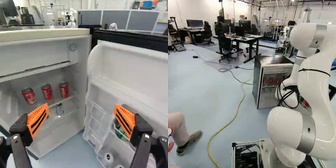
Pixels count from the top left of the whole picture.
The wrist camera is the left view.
Question: Is the separation between the red cans at pixel (46, 93) and the camera under 100 centimeters? True or false?
Answer: True.

Question: If I drew a straight line from the spot at (12, 120) to the red cans at pixel (46, 93), how long would it be? (in centimeters) Roughly is fine.
Answer: The segment joining the spot at (12, 120) and the red cans at pixel (46, 93) has a length of 21 centimeters.

Question: Between the spot at (12, 120) and the spot at (96, 139), how much farther out is the latter? (in centimeters) Roughly is fine.
Answer: The depth of the spot at (96, 139) minus the depth of the spot at (12, 120) comes out to 14 centimeters.

Question: distance from camera to the fridge shelf at pixel (55, 97)? (in centimeters) Roughly is fine.
Answer: Looking through the camera, the fridge shelf at pixel (55, 97) is about 61 centimeters away.

Question: How far from the fridge shelf at pixel (55, 97) is the spot at (61, 108)? (in centimeters) Roughly is fine.
Answer: The Euclidean distance from the spot at (61, 108) to the fridge shelf at pixel (55, 97) measures 9 centimeters.

Question: Please tell me the depth of the spot at (127, 28) as seen from the camera. (in centimeters) Roughly is fine.
Answer: Relative to the camera, the spot at (127, 28) sits at a depth of 294 centimeters.

Question: Work out whether the spot at (114, 77) or the spot at (61, 108) is the more distant one.
Answer: Seen from the camera, of the spot at (114, 77) and the spot at (61, 108) the further one is the spot at (61, 108).

